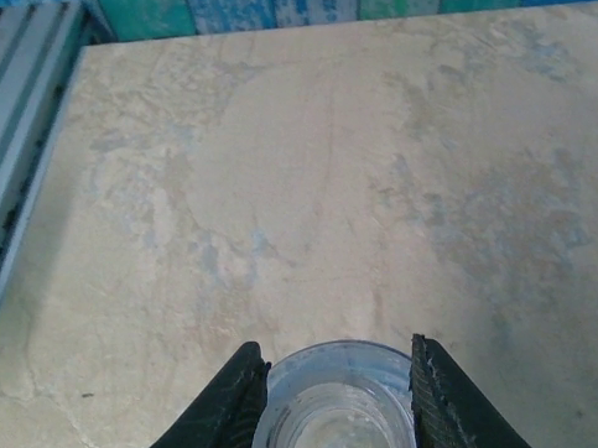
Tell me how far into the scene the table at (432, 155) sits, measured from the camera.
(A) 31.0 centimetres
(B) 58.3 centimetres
A
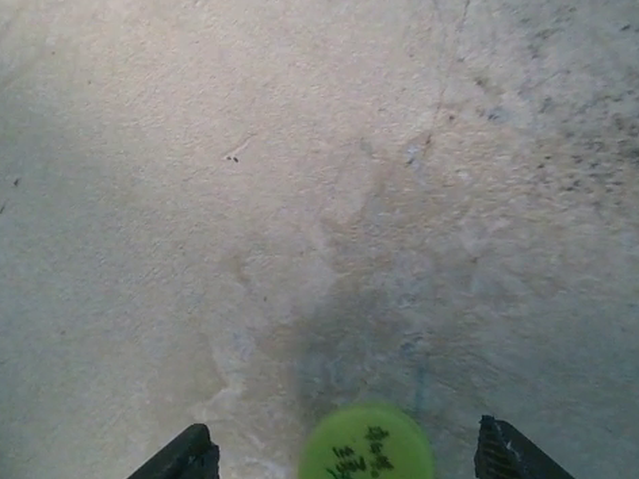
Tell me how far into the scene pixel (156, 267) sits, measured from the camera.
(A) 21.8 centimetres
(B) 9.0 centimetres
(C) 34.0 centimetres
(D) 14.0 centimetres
D
